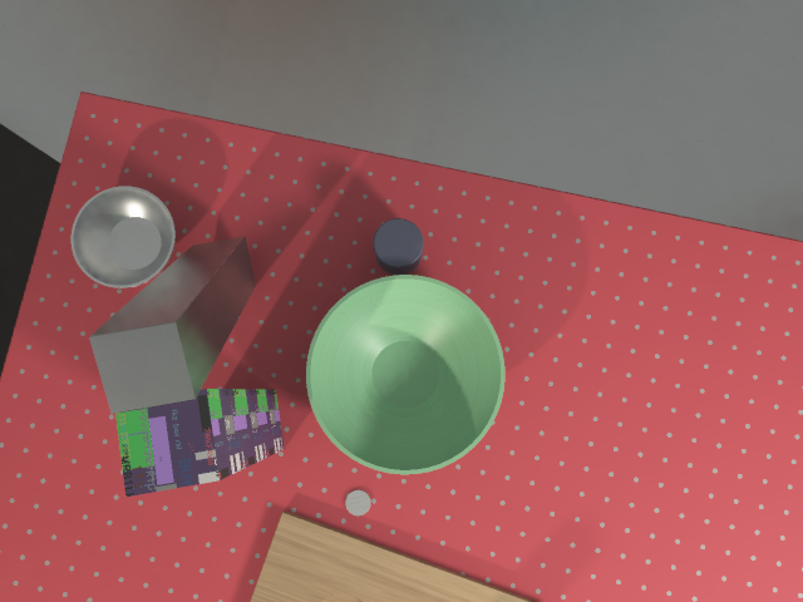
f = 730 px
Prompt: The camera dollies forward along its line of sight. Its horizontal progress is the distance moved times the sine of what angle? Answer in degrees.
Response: Approximately 7°

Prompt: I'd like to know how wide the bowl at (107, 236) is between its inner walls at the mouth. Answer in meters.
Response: Approximately 0.077 m

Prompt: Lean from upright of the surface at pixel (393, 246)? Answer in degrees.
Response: Approximately 90°

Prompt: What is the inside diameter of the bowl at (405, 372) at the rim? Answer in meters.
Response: Approximately 0.141 m

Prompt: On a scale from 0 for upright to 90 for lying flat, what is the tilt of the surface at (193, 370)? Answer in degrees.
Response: Approximately 1°

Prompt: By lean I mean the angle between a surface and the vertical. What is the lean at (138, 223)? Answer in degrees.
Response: Approximately 89°

